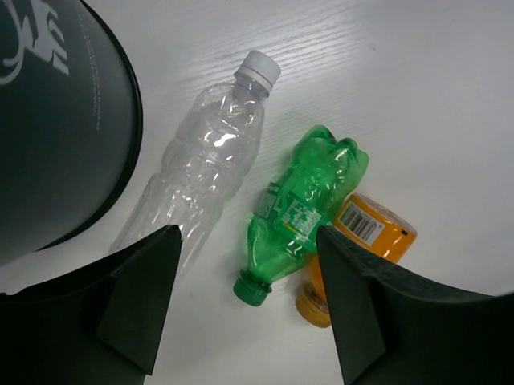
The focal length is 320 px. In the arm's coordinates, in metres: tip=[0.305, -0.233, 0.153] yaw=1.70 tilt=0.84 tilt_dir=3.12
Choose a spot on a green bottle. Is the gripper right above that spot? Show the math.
Green bottle: pixel (327, 168)
Where the gripper would land: (229, 205)
Gap right in the picture ≈ 0.074 m
Gap up in the picture ≈ 0.032 m
Picture right, in the arm's axes = (cos(yaw), sin(yaw)) = (cos(1.70), sin(1.70)) = (-0.129, 0.992)
Picture up, in the arm's axes = (-sin(yaw), cos(yaw)) = (-0.992, -0.129)
Move = gap right × picture right + gap up × picture up = 0.074 × (-0.129, 0.992) + 0.032 × (-0.992, -0.129) = (-0.041, 0.069) m
New position = tip + move = (0.305, -0.233) + (-0.041, 0.069) = (0.264, -0.164) m
Length of the move = √((-0.041)² + 0.069²) = 0.080 m
Lined up (within 0.02 m)? 0.080 ≥ 0.02, so no
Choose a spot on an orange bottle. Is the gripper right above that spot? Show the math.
Orange bottle: pixel (363, 220)
Where the gripper would land: (229, 205)
Gap right in the picture ≈ 0.101 m
Gap up in the picture ≈ -0.009 m
Picture right, in the arm's axes = (cos(yaw), sin(yaw)) = (cos(1.70), sin(1.70)) = (-0.129, 0.992)
Picture up, in the arm's axes = (-sin(yaw), cos(yaw)) = (-0.992, -0.129)
Move = gap right × picture right + gap up × picture up = 0.101 × (-0.129, 0.992) + (-0.009) × (-0.992, -0.129) = (-0.004, 0.101) m
New position = tip + move = (0.305, -0.233) + (-0.004, 0.101) = (0.301, -0.132) m
Length of the move = √((-0.004)² + 0.101²) = 0.101 m
Lined up (within 0.02 m)? 0.101 ≥ 0.02, so no
